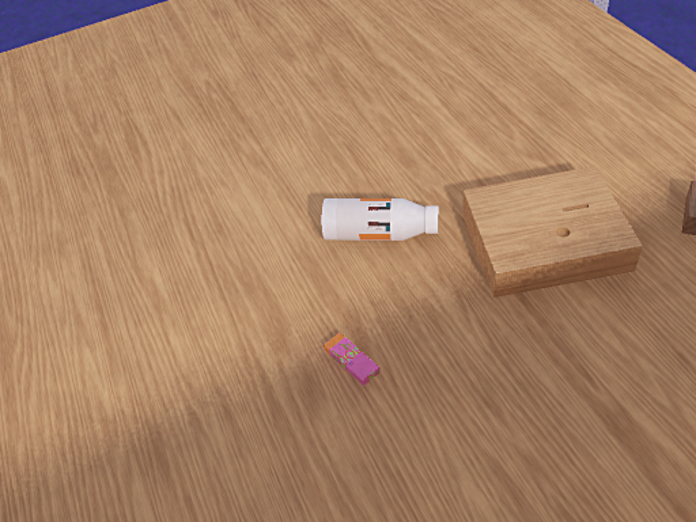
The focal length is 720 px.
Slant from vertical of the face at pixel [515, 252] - 90 degrees
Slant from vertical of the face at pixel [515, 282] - 0 degrees
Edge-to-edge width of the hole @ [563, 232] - 1.4 cm
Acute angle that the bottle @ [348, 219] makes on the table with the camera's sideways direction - 6 degrees
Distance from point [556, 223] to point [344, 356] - 25.5 cm
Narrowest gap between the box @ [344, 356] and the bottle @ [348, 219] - 11.9 cm
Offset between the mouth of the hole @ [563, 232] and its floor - 0.6 cm
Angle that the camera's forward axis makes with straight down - 42 degrees
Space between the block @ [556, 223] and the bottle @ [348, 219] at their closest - 2.9 cm
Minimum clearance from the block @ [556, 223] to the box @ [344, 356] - 14.2 cm
